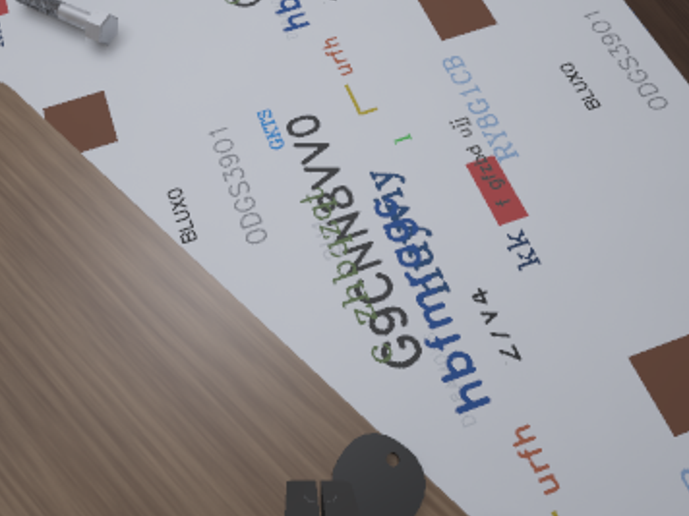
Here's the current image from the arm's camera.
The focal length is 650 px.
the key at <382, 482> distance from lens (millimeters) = 207
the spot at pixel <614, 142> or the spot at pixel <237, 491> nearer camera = spot at pixel <237, 491>
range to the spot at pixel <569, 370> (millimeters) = 227
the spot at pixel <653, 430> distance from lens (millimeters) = 223
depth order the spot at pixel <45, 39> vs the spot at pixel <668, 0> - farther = spot at pixel <668, 0>
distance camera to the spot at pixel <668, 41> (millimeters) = 1044
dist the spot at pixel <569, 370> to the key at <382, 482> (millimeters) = 72
